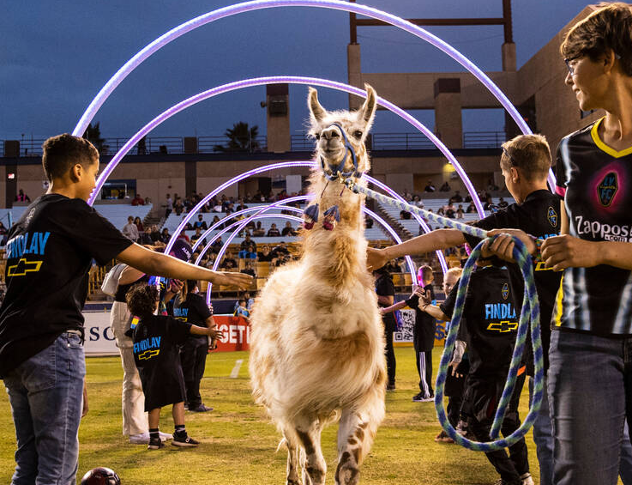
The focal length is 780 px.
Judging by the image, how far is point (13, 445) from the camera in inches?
388

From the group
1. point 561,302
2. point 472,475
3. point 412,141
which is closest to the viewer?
point 561,302

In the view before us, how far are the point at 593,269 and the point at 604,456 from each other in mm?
654

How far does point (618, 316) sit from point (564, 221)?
1.59 ft

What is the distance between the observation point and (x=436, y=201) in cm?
4017

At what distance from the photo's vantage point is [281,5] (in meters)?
8.64

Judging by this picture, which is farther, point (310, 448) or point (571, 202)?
point (310, 448)

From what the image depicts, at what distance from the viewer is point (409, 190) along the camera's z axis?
151 feet

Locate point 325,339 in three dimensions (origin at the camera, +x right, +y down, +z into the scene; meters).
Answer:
(0.07, 0.65, 5.32)

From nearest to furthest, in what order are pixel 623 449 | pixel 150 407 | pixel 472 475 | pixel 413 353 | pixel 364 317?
1. pixel 623 449
2. pixel 364 317
3. pixel 472 475
4. pixel 150 407
5. pixel 413 353

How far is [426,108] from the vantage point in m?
48.0

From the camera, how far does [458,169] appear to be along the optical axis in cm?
1316

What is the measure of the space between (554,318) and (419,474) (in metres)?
5.26

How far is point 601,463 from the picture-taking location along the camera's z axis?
273 centimetres

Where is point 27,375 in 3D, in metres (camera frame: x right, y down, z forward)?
(-1.49, 0.68, 4.19)

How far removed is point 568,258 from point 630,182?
0.42 metres

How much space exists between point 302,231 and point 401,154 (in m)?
42.1

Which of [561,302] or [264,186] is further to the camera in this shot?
[264,186]

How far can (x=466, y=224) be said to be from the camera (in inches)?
143

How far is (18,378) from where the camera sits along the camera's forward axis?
4232 mm

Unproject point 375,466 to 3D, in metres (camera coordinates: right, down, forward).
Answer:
(0.62, 2.31, 8.22)

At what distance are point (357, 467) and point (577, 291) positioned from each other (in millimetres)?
2992

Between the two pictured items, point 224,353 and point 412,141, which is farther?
point 412,141
